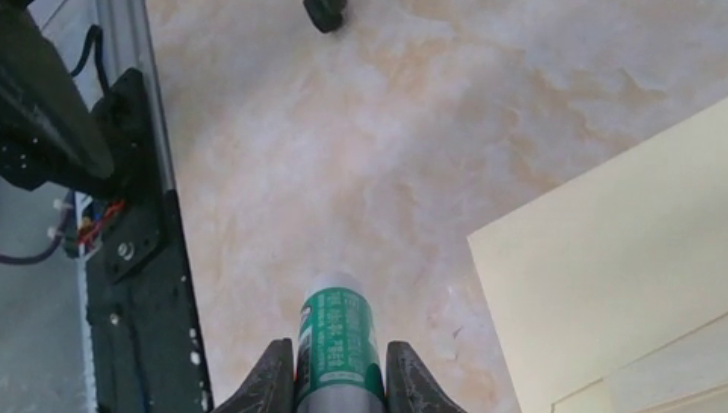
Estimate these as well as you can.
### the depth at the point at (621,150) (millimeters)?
299 mm

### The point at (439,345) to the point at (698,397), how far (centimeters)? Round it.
12 cm

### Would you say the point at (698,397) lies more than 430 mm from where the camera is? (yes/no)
no

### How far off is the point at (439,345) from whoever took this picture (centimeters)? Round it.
32 cm

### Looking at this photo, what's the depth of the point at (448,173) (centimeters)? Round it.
36 cm

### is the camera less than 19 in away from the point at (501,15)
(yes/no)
yes

